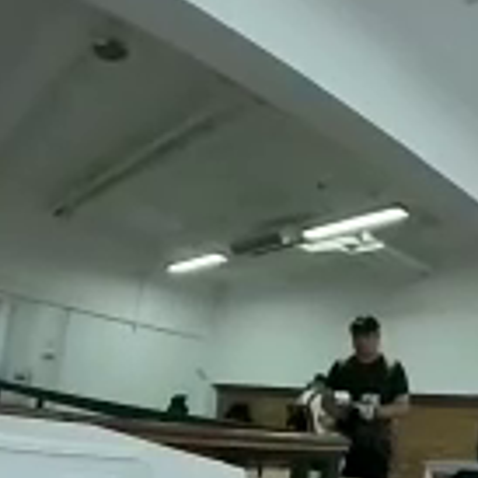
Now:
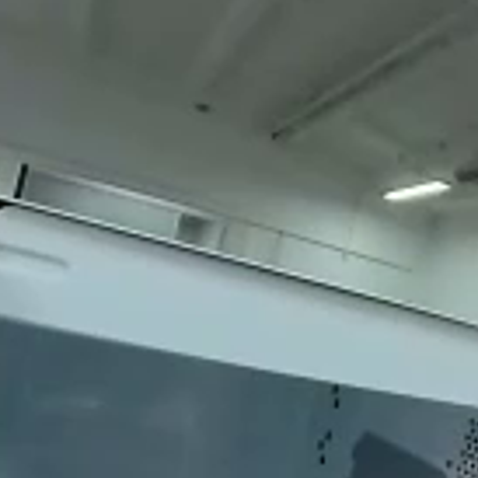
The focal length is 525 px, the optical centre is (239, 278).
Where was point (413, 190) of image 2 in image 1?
[192, 262]
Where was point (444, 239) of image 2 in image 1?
[228, 305]
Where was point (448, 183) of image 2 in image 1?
[224, 255]
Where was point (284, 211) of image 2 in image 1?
[71, 286]
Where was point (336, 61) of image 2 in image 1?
[112, 143]
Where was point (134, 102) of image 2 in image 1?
out of view
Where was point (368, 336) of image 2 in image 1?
out of view
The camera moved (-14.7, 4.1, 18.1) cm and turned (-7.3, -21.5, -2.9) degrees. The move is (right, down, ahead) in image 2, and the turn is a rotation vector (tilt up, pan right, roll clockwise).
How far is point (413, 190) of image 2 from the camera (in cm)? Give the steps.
Match in image 1: (192, 262)
Lens distortion: too large to triangulate
Depth ≈ 533.3 cm
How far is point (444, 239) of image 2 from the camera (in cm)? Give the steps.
Match in image 1: (228, 305)
Lens distortion: too large to triangulate
Depth ≈ 551.1 cm
